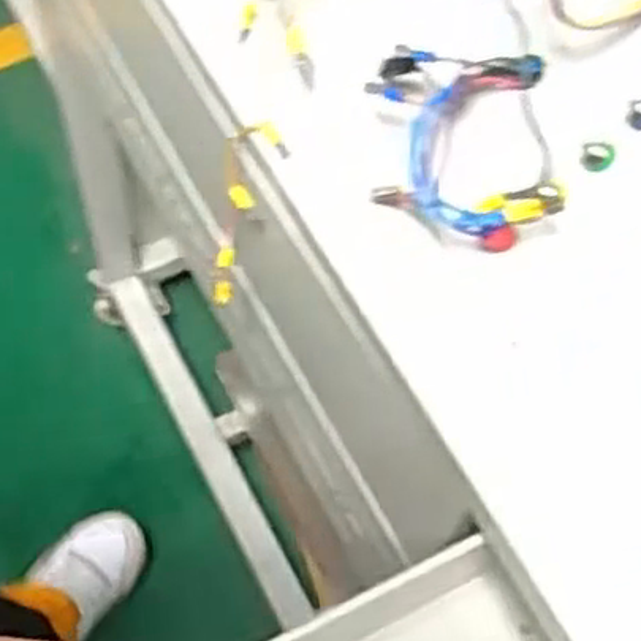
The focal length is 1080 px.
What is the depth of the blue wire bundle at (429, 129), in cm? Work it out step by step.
Edge pixels: (490, 58), (490, 254)
Real size ≈ 9.0 cm
Size in pixels = 254 − 58 = 196 px
Distance = focal length × real size ÷ size in pixels = 1080 × 9.0 ÷ 196 = 49.6 cm
